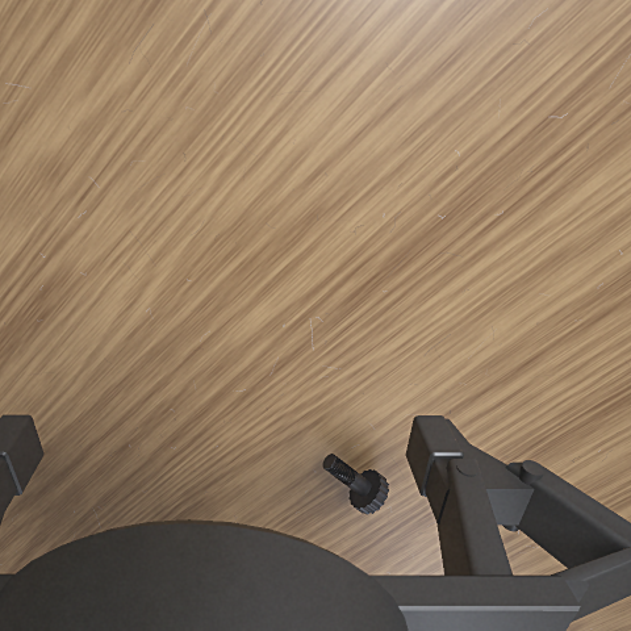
Prompt: Would the bolt at 363,487 remain out ahead of the end effector after it moves 0.024 metres forward? Answer yes or no.
Response: yes

Prompt: What three-part shift, in the hand's frame, reaches point 381,71? No need to be exact.
Response: 0.05 metres right, 0.09 metres up and 0.07 metres forward.

Prompt: In the gripper's frame, what is the left/right and up/down move toward the bolt at 363,487? No need to be exact.
Response: 0.06 metres right and 0.07 metres down, then it's aligned.

